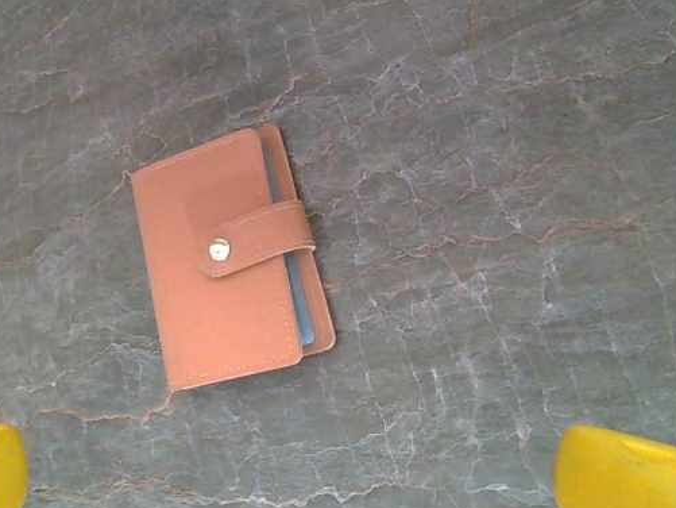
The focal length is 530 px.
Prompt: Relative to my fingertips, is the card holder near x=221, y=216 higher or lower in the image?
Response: Higher

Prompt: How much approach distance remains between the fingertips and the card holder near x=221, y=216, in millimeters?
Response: Roughly 144 mm

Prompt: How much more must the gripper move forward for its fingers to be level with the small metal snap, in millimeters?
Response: Roughly 131 mm

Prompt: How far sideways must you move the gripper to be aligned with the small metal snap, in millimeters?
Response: Left: 30 mm

